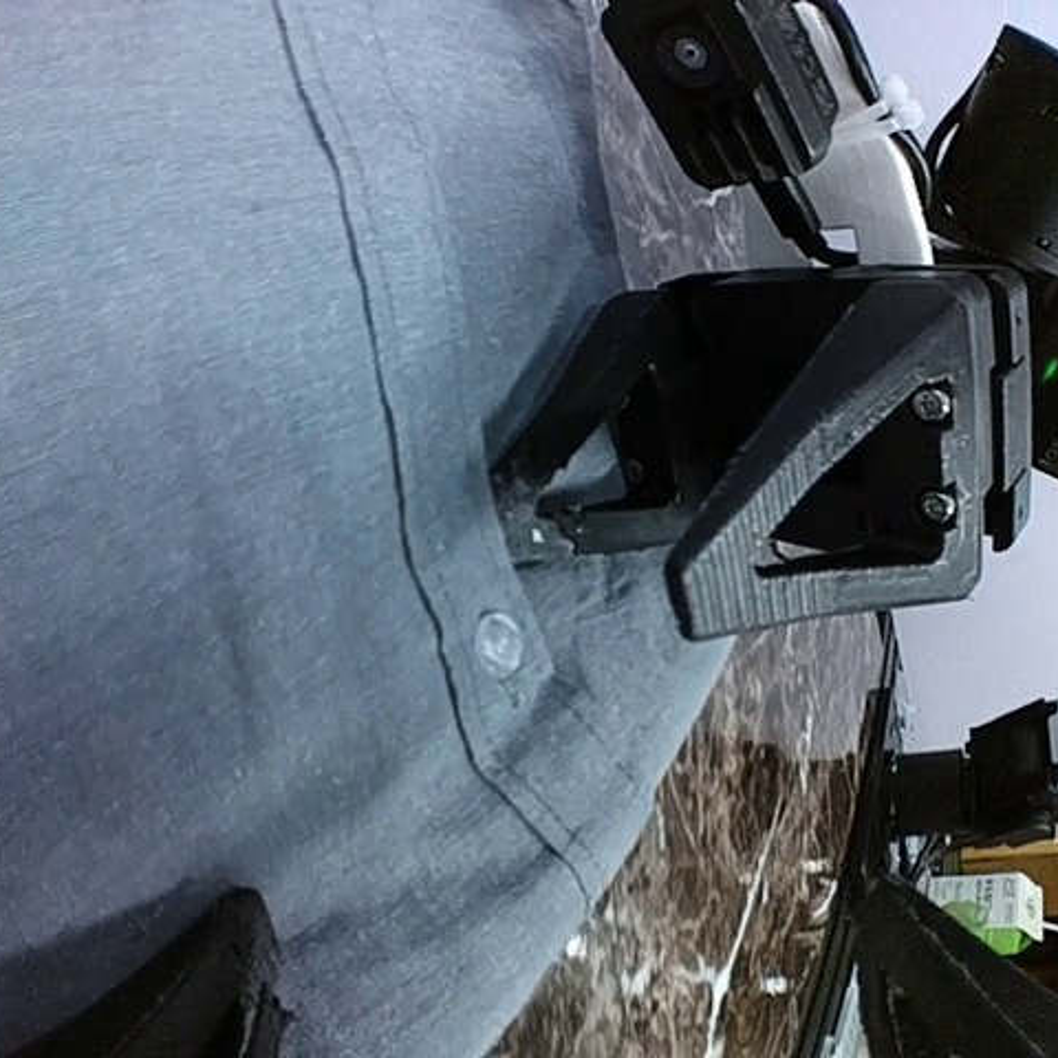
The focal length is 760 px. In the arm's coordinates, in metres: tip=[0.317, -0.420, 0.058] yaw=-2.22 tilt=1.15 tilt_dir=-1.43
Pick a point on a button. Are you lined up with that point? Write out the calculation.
Button: at (497, 633)
Spot straight below the gripper: (366, 898)
Error right in the image ≈ 0.035 m
Error up in the image ≈ 0.049 m
Image right, in the arm's axes = (cos(yaw), sin(yaw)) = (cos(-2.22), sin(-2.22)) = (-0.605, -0.797)
Image up, in the arm's axes = (-sin(yaw), cos(yaw)) = (0.797, -0.605)
Move = error right × image right + error up × image up = 0.035 × (-0.605, -0.797) + 0.049 × (0.797, -0.605) = (0.018, -0.058) m
New position = tip + move = (0.317, -0.420) + (0.018, -0.058) = (0.335, -0.478) m
Length of the move = √(0.018² + (-0.058)²) = 0.061 m
Lined up (within 0.02 m)? 0.061 ≥ 0.02, so no
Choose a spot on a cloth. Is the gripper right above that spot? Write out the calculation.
Cloth: at (228, 274)
Spot straight below the gripper: (366, 898)
Error right in the image ≈ -0.037 m
Error up in the image ≈ 0.099 m
Image right, in the arm's axes = (cos(yaw), sin(yaw)) = (cos(-2.22), sin(-2.22)) = (-0.605, -0.797)
Image up, in the arm's axes = (-sin(yaw), cos(yaw)) = (0.797, -0.605)
Move = error right × image right + error up × image up = -0.037 × (-0.605, -0.797) + 0.099 × (0.797, -0.605) = (0.101, -0.030) m
New position = tip + move = (0.317, -0.420) + (0.101, -0.030) = (0.418, -0.450) m
Length of the move = √(0.101² + (-0.030)²) = 0.105 m
Lined up (within 0.02 m)? 0.105 ≥ 0.02, so no
